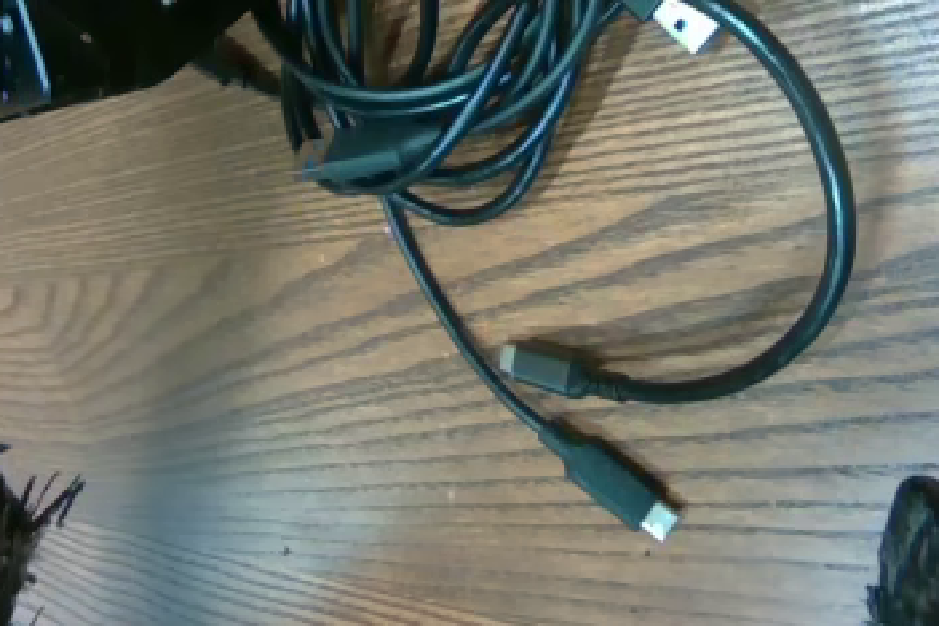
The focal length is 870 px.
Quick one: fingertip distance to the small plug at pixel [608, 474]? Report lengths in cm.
13.6 centimetres.
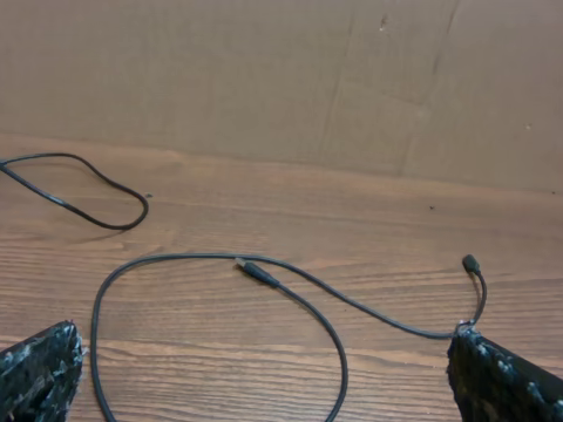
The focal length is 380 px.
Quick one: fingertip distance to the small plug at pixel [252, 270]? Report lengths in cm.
27.8 centimetres.
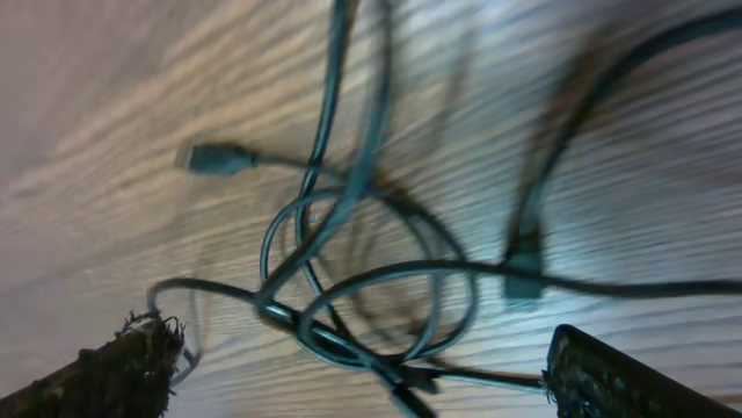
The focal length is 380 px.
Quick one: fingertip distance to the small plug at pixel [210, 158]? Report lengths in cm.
13.9 centimetres.
